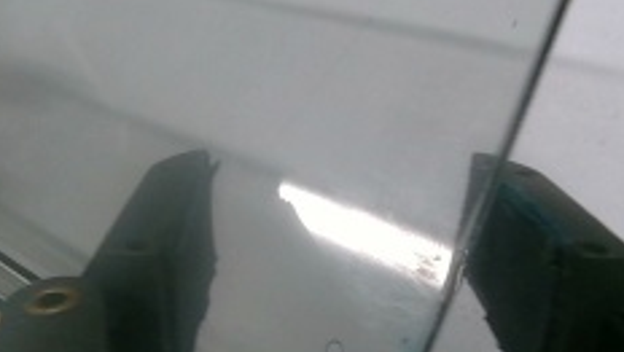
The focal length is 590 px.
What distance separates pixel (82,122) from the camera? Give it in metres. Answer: about 0.226 m
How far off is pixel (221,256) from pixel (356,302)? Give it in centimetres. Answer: about 4.3 cm
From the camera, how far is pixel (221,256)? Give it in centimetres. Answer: about 17.0 cm
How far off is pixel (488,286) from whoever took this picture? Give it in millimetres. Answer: about 95 mm
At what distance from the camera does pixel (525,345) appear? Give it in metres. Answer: about 0.081 m
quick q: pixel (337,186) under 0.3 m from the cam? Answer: yes
